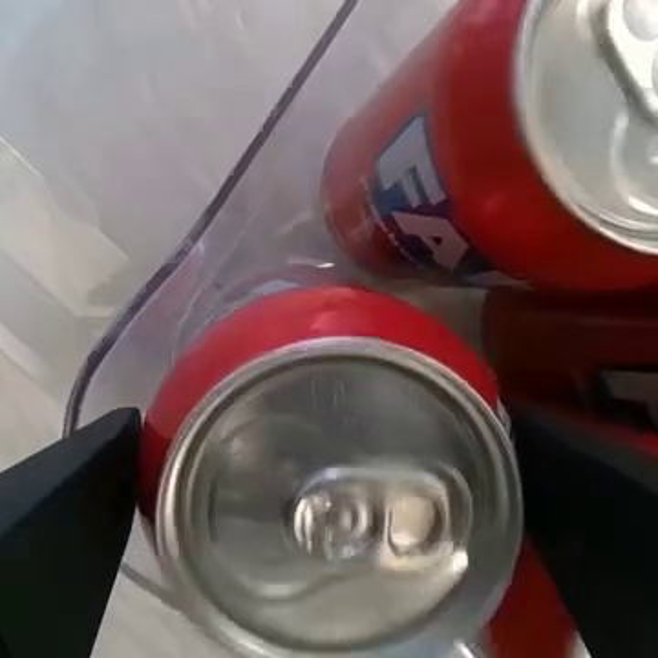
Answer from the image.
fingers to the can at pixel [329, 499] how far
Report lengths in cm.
2.8 cm
